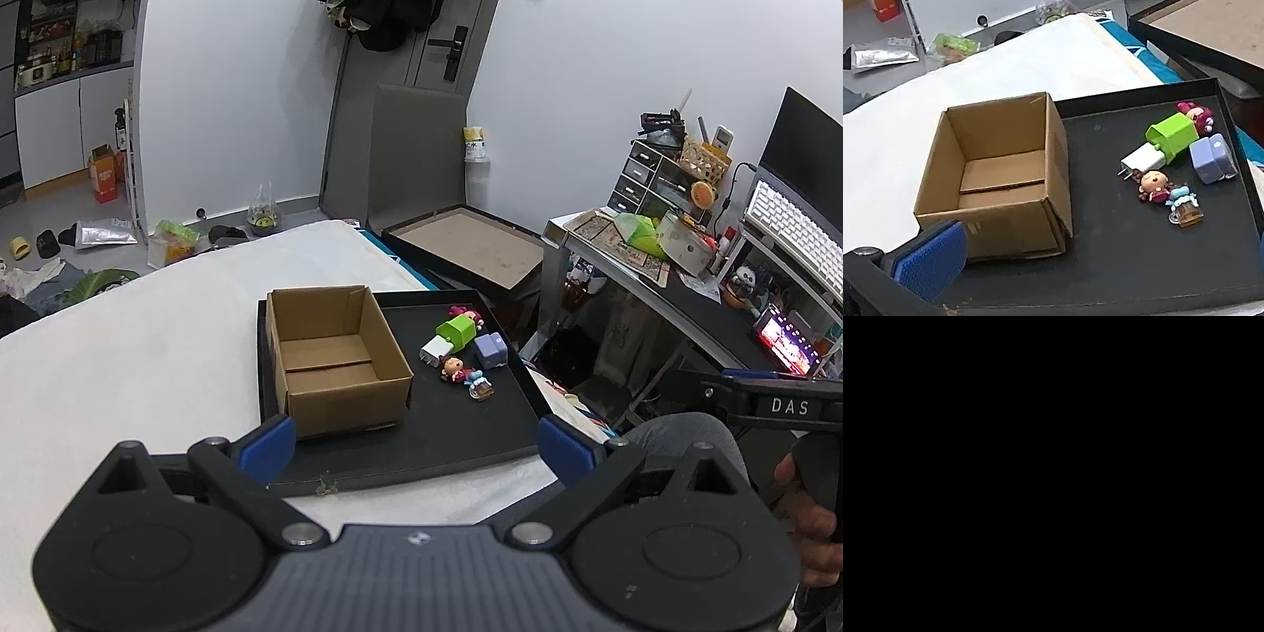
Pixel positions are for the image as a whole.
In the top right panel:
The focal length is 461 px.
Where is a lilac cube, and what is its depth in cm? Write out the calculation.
Pixel: (1213, 159)
Edges: (1204, 138), (1220, 181)
Size in the image = √((1220 - 1204)² + (181 - 138)²) = 46 px
Real size ≈ 5.8 cm
Distance = focal length × real size / size in the image = 461 × 5.8 / 46 = 58.1 cm
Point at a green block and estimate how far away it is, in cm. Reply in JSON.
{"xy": [1171, 134], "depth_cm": 57.9}
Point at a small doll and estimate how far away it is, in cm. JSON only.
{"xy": [1154, 185], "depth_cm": 54.8}
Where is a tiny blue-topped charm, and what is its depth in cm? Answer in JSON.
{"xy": [1185, 206], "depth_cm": 52.4}
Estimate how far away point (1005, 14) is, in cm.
188.5
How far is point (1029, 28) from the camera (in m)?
1.890
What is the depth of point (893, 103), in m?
0.830
